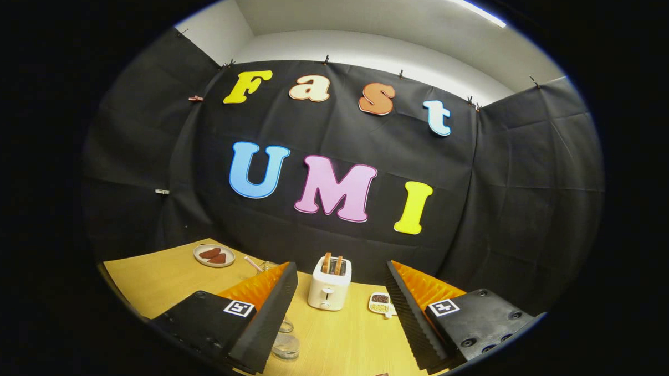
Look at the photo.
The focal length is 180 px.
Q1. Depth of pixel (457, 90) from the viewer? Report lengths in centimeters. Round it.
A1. 88 centimeters

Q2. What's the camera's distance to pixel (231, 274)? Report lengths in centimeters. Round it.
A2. 58 centimeters

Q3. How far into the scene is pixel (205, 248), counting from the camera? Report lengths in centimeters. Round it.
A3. 68 centimeters

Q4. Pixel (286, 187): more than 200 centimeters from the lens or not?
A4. No

